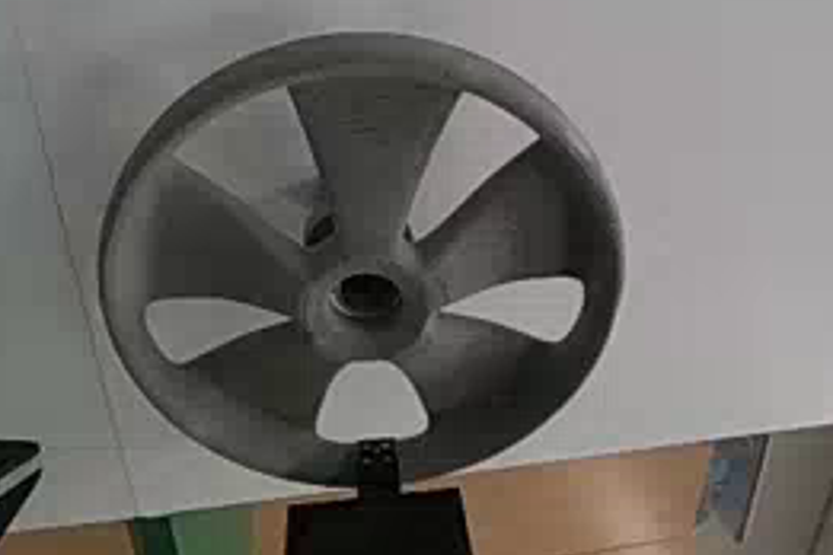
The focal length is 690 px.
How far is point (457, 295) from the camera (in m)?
0.401
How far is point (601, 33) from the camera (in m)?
0.458
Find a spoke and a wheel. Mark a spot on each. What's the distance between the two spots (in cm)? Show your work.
Spoke: pixel (266, 365), depth ≈ 42.1 cm
Wheel: pixel (359, 291), depth ≈ 40.4 cm
Offset in the image plane ≈ 7.4 cm
Depth offset = 42.1 - 40.4 = 1.7 cm
Straight-line distance = √(offset in the image plane² + depth offset²) = √(7.4² + 1.7²) = 7.6 cm
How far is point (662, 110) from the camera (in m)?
0.489
